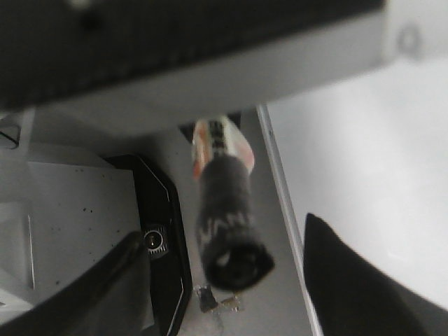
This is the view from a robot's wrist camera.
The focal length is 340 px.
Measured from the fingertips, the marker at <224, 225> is 1.0 cm away.
